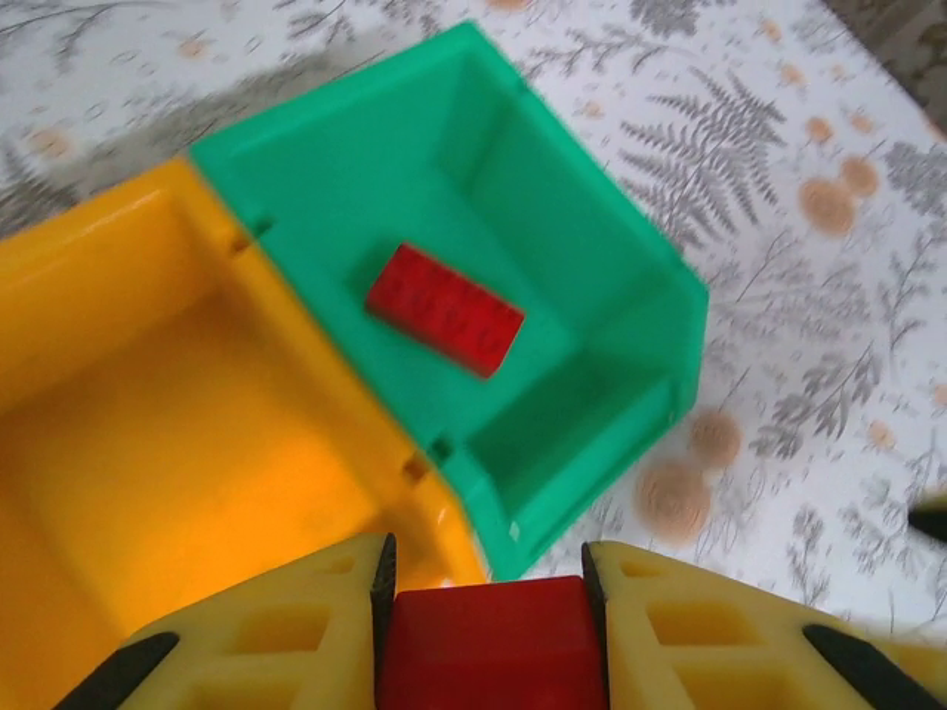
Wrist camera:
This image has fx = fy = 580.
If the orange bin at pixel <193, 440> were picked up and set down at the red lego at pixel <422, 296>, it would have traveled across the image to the right.
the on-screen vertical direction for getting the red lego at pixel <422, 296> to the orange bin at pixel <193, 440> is down
